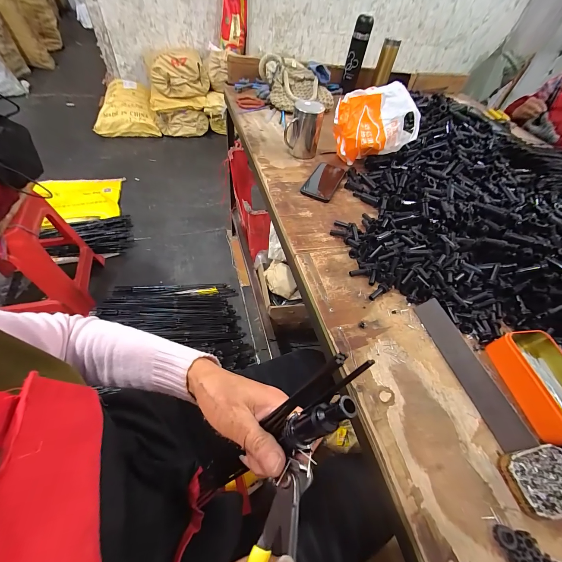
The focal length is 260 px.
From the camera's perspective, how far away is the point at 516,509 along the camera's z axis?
0.975 ft

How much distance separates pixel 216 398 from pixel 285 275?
82.0cm

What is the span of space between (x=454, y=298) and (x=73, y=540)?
1.747 ft

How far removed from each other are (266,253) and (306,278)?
0.703 m

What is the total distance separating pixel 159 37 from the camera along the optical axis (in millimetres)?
2003

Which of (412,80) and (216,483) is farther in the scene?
(412,80)

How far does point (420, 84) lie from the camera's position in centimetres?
115.1

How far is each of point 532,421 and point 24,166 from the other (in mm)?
1294

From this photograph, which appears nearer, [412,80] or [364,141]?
[364,141]

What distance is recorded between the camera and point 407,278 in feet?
1.503

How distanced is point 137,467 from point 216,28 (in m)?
2.706

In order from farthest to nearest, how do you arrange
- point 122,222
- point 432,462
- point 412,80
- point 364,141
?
point 122,222 > point 412,80 > point 364,141 > point 432,462

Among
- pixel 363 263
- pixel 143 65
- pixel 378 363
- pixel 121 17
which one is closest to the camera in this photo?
pixel 378 363

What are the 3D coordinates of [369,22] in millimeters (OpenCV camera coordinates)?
(300, -881, 890)

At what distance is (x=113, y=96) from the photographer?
77.97 inches

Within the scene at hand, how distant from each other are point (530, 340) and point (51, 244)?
1709 millimetres

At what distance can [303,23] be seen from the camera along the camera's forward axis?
199.6cm

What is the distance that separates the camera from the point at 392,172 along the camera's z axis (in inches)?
25.77

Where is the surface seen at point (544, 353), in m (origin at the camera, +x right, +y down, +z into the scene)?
(0.409, 0.112, 0.405)

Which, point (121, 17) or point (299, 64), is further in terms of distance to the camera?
point (121, 17)

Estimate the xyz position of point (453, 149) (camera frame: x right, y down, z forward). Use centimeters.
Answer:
(46.4, -35.6, 70.5)

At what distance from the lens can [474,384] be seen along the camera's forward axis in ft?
1.211

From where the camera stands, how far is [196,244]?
146.5 centimetres
